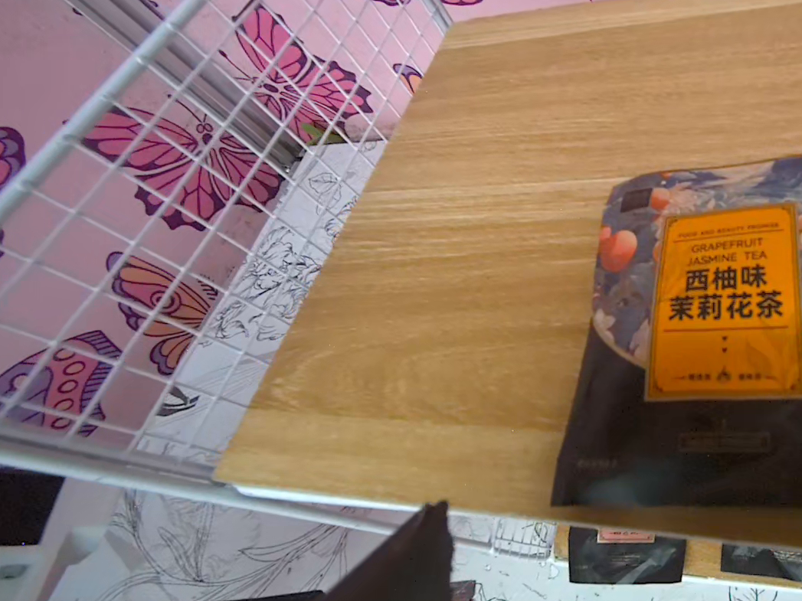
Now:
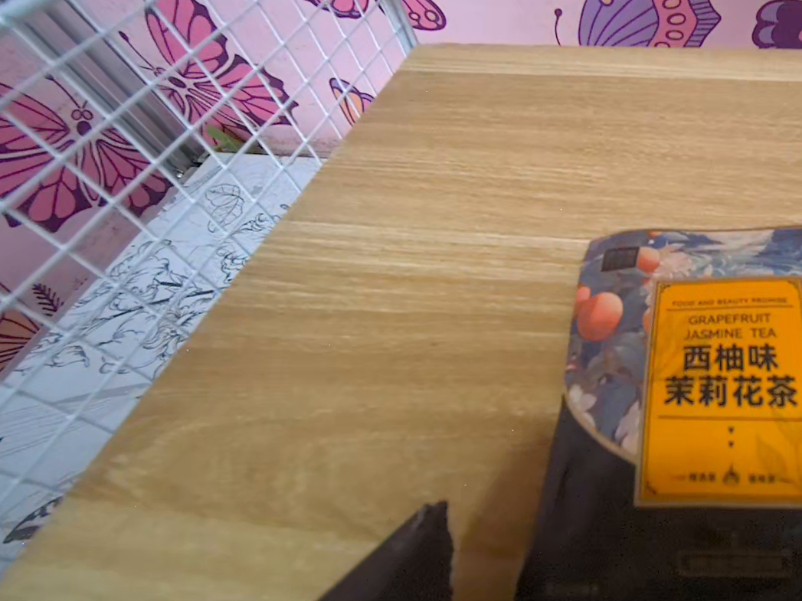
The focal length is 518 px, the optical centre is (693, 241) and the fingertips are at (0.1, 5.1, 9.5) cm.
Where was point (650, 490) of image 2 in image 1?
[657, 388]
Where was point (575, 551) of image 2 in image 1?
[599, 435]
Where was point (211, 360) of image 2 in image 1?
[327, 305]
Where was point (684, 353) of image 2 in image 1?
[686, 277]
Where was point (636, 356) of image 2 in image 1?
[647, 282]
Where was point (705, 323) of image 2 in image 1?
[705, 250]
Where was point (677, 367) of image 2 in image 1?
[680, 289]
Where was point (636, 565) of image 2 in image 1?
[645, 445]
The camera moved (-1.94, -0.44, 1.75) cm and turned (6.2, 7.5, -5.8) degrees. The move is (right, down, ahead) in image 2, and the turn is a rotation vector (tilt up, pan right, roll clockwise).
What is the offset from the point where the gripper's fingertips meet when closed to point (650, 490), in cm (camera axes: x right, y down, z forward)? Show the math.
Same point in image 1: (657, 388)
Lens distortion: small
Without the rotation = (657, 388) rotated by (-6.2, -7.5, 5.8) degrees = (567, 446)
Shift in x = 567 − 650 = -83 px
Pixels from centre = 567 − 693 = -126 px
Depth = (focal length × move right − pixels from centre × move ahead) ÷ shift = (518 × (-1.94) − (-126) × 1.75) ÷ (-83) = (-1004.92 − (-220.5)) ÷ (-83) = -784.42 ÷ (-83) = 9.5 cm
Right of the camera ≈ -0.8 cm
Down from the camera ≈ 4.2 cm
From the fingertips = (right, down, depth) − fingertips = (-0.8, 4.2, 9.5) − (0.1, 5.1, 9.5) = (-0.9, -0.9, 0.0) cm
Between the fingers? yes
